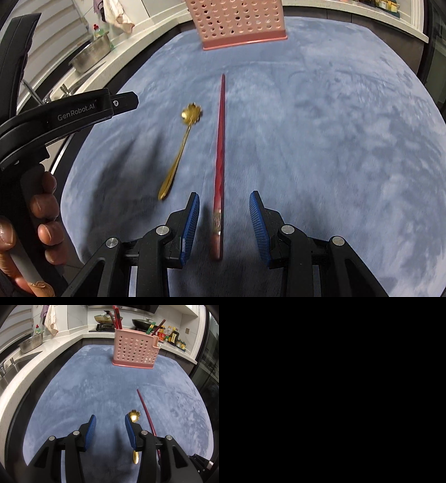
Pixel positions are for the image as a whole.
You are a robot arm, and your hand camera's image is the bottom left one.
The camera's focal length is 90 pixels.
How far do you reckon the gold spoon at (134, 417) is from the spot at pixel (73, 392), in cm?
17.2 centimetres
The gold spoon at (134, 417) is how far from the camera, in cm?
17.8 centimetres
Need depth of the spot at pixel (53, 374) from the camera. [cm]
35.9 centimetres
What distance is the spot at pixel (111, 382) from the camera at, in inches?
10.3 inches
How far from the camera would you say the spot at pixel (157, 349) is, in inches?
10.4 inches
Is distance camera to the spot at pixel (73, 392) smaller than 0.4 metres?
yes
